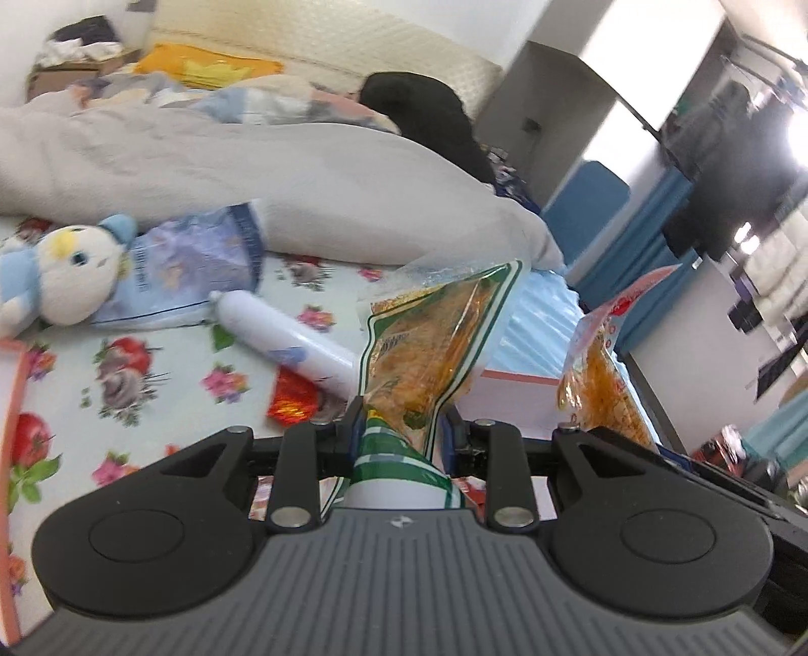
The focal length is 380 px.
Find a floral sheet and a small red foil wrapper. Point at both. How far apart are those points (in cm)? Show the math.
Floral sheet: pixel (151, 383), depth ≈ 35.8 cm
Small red foil wrapper: pixel (296, 400), depth ≈ 42.7 cm
Offset in the image plane ≈ 16.3 cm
Depth offset = 42.7 − 35.8 = 6.9 cm
Straight-line distance = √(offset in the image plane² + depth offset²) = √(16.3² + 6.9²) = 17.7 cm
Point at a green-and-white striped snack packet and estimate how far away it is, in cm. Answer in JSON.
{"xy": [430, 338], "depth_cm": 14.0}
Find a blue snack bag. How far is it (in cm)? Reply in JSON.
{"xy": [197, 263], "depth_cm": 43.4}
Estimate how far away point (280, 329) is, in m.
0.44
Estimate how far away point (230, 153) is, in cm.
64.3
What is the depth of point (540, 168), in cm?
195.0
